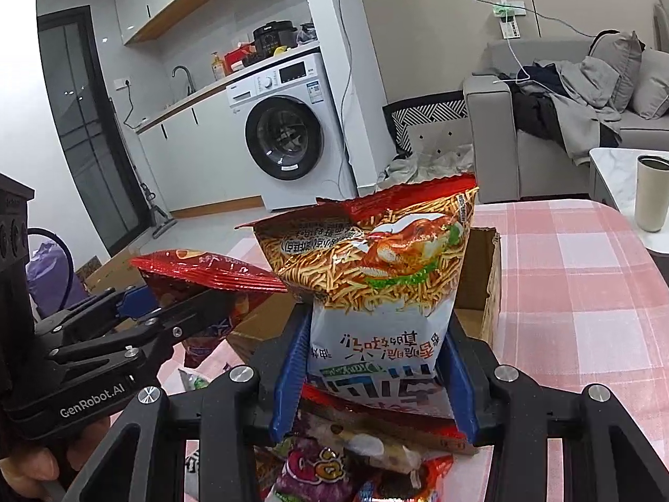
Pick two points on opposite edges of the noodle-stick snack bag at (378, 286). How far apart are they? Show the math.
Real span ~ 5.3 cm
Opposite edges: (279, 276), (455, 295)
Span in pixels = sqrt((455 - 279)**2 + (295 - 276)**2) = 177 px
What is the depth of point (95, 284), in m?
1.08
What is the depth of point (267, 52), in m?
1.71
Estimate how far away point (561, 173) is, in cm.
118.6
